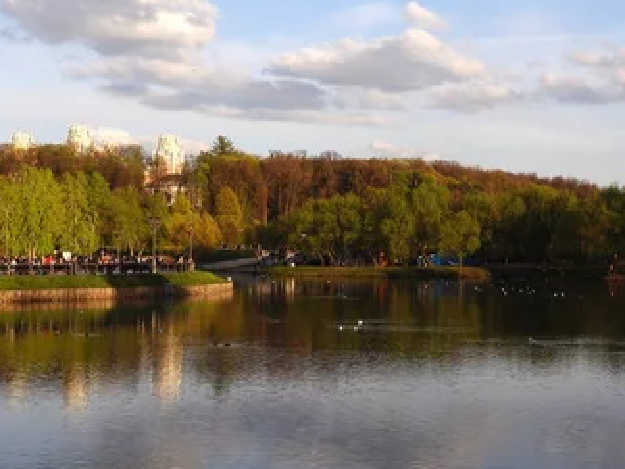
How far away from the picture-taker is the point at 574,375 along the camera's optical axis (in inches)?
1835

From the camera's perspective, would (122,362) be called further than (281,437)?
Yes

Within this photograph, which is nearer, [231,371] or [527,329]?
[231,371]

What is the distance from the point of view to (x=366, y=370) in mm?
48055

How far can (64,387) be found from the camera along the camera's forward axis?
4349 cm

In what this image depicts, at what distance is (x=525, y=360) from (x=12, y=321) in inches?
1394

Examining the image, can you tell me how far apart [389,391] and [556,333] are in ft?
85.5

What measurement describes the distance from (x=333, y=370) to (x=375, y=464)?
1843cm

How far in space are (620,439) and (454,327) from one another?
36797 mm

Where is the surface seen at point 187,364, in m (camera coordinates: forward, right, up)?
(50.12, -5.52, -5.75)

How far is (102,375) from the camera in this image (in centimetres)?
4666

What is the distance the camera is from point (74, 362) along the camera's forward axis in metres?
50.8

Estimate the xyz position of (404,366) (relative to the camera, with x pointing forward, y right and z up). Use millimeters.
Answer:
(49459, 4092, -5829)

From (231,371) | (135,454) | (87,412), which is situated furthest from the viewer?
(231,371)

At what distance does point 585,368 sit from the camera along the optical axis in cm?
4908

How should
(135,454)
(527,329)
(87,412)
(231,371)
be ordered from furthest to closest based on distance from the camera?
(527,329) → (231,371) → (87,412) → (135,454)

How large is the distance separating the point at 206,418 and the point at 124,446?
477cm

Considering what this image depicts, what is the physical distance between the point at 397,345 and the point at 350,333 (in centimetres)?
689

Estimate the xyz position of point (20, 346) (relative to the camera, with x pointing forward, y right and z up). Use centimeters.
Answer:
(5746, -1471, -566)

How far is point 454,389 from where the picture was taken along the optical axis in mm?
42654

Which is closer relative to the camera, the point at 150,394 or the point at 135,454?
the point at 135,454

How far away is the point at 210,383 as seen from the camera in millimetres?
44308

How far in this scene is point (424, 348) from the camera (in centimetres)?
5663
